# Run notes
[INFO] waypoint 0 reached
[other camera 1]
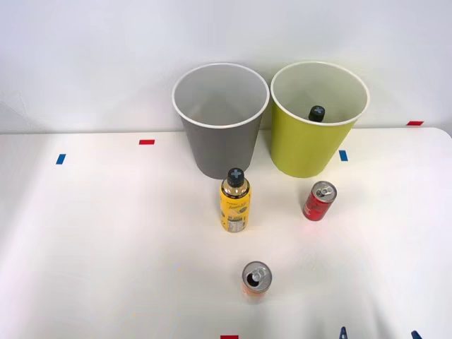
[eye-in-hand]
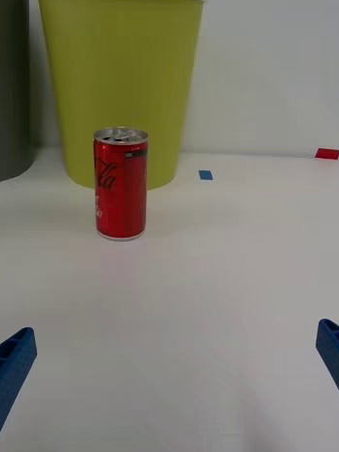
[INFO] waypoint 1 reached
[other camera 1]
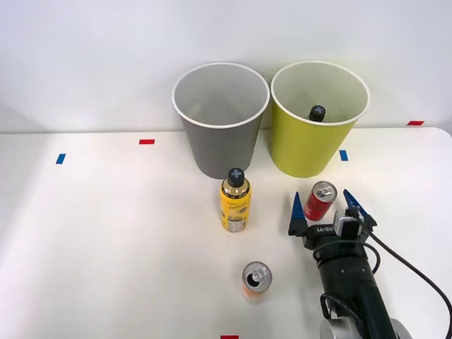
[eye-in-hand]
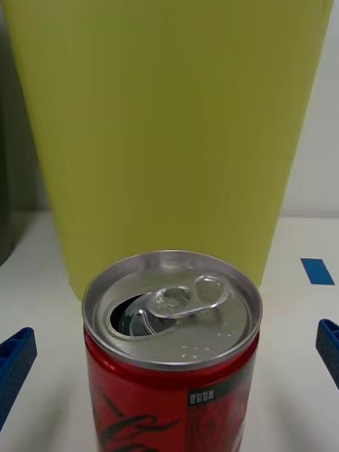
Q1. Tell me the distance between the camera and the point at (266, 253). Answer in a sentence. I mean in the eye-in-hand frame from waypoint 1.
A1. The point at (266, 253) appears at a camera distance of 10.9 inches.

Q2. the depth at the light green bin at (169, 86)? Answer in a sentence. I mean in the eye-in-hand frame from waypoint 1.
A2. From the look of it, the light green bin at (169, 86) is 6.8 inches from the camera.

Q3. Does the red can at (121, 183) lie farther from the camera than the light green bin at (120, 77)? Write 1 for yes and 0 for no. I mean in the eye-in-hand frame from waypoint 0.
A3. 0

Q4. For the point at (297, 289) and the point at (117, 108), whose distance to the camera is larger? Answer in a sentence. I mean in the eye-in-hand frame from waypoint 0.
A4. Of the point at (297, 289) and the point at (117, 108), the more remote from the camera is the point at (117, 108).

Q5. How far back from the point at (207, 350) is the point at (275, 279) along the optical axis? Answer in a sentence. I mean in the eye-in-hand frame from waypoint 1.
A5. The offset in depth of the point at (275, 279) relative to the point at (207, 350) is 8.3 inches.

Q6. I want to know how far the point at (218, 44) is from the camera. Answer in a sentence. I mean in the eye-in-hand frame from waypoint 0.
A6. Relative to the camera, the point at (218, 44) sits at a depth of 23.0 inches.

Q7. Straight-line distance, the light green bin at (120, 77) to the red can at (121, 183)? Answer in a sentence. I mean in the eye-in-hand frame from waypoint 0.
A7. The real-world distance between the light green bin at (120, 77) and the red can at (121, 183) is approximately 5.6 inches.

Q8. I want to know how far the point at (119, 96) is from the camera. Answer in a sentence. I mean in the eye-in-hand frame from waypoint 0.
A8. The estimated depth of the point at (119, 96) from the camera is 17.2 inches.

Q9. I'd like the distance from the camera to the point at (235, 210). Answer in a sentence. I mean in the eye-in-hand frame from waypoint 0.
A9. The z-distance from the camera to the point at (235, 210) is 18.9 inches.

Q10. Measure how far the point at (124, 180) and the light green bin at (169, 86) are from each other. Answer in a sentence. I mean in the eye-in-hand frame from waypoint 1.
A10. Measured point to point, the point at (124, 180) and the light green bin at (169, 86) are 2.1 inches apart.

